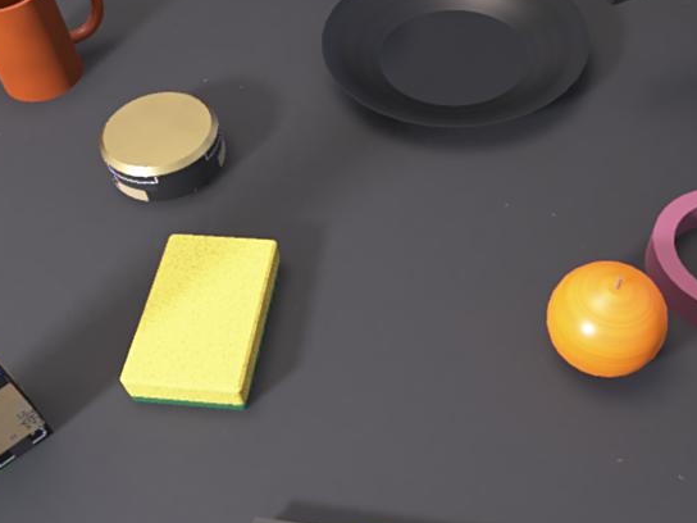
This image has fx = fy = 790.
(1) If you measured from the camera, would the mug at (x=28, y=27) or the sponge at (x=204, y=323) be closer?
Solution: the sponge
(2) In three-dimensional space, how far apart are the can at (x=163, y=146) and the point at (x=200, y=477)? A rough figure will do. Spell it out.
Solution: nine inches
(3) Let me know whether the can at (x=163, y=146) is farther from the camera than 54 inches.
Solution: no
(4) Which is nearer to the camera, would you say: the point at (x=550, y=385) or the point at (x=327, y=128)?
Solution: the point at (x=550, y=385)
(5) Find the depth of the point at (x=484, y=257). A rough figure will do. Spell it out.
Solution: twenty-one inches
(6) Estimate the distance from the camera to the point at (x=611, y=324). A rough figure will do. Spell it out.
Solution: sixteen inches
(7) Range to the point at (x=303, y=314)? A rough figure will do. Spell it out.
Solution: twenty inches
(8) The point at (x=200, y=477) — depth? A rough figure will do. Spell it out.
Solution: eighteen inches
